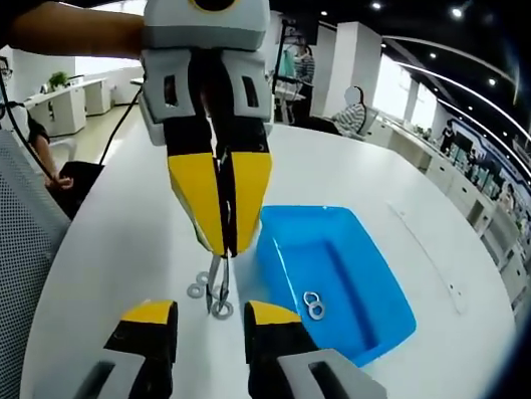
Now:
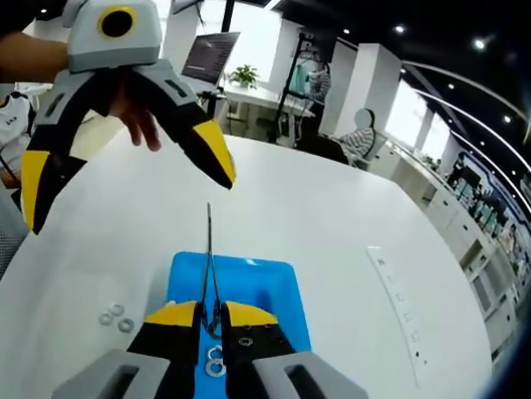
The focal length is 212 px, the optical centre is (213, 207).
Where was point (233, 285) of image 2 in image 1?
[304, 238]
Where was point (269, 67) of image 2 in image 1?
hidden
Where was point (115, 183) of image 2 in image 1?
[154, 168]
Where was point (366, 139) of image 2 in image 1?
[358, 115]
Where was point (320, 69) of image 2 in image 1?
[302, 53]
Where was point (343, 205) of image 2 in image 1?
[358, 171]
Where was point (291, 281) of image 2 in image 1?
[354, 223]
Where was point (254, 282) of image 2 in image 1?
[321, 232]
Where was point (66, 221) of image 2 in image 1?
[114, 208]
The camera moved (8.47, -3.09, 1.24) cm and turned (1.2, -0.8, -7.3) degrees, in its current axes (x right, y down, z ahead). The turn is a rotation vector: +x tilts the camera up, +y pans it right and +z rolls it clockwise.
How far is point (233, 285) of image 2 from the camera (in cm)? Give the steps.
In image 1: (304, 238)
Lens distortion: too large to triangulate
Estimated depth ≈ 22.2 cm
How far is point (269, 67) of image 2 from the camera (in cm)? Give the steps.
In image 1: hidden, so can't triangulate
Estimated depth ≈ 337.2 cm
